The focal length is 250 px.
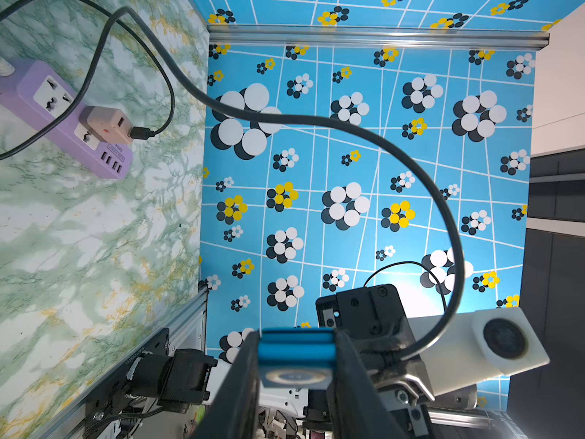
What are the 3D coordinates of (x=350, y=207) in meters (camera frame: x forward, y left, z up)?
(0.768, -0.182, 0.038)

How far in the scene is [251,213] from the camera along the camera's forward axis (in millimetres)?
792

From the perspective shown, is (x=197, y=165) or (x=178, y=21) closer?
(x=178, y=21)

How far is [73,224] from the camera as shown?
13.07 inches

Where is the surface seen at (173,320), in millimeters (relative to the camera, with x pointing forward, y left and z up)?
(613, 291, -229)

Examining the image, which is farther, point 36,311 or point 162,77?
point 162,77

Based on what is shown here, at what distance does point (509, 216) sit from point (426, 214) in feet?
0.717

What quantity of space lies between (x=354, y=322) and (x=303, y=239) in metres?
0.597

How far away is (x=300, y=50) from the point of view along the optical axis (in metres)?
0.734

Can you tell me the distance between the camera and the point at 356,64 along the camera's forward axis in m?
0.726

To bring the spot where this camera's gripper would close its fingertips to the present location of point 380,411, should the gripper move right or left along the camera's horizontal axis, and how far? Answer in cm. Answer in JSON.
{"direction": "right", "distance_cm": 2.0}

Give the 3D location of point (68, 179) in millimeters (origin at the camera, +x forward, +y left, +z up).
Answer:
(318, 294, 50)

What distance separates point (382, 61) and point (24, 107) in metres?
0.798

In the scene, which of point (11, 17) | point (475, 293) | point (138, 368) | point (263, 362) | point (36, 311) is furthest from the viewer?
point (475, 293)

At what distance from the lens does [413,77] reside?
0.712 m

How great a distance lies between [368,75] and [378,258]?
525 mm

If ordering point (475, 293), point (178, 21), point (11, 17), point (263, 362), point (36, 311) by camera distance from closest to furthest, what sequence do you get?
point (263, 362) < point (11, 17) < point (36, 311) < point (178, 21) < point (475, 293)

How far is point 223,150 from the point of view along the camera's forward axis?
775 millimetres

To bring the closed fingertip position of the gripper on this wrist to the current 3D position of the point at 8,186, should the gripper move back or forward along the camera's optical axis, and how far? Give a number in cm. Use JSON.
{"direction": "forward", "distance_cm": 15.9}

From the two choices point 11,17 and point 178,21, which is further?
point 178,21

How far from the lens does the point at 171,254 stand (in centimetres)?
58.3

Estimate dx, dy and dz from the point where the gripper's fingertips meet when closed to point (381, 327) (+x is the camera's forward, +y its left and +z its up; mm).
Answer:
(87, -66, -28)

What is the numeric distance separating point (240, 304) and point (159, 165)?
0.496 meters

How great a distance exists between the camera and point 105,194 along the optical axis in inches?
14.83

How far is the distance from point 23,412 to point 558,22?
4.222ft

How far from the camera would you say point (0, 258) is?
0.844 feet

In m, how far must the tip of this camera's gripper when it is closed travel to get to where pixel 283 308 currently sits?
0.750
